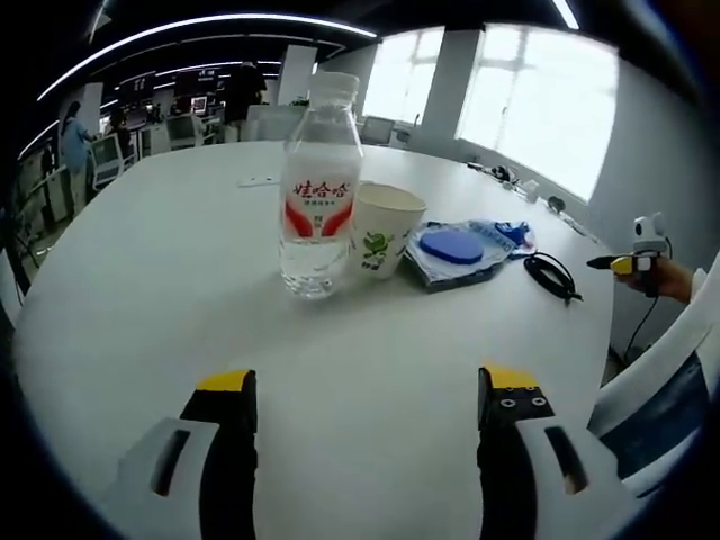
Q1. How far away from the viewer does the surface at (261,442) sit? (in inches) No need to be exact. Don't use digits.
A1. four inches

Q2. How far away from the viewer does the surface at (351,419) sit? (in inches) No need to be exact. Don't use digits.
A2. five inches

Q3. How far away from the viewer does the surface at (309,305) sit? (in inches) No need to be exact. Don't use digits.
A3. eight inches

